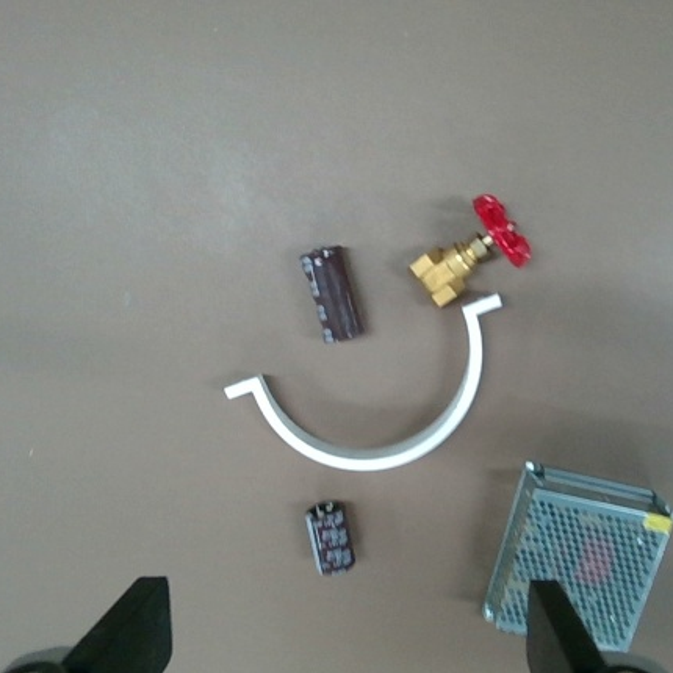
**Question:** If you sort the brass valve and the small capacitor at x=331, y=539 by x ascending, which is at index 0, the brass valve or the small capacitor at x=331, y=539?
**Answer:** the small capacitor

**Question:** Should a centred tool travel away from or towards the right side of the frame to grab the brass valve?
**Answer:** towards

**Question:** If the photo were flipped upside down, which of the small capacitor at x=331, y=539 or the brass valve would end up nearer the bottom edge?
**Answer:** the brass valve

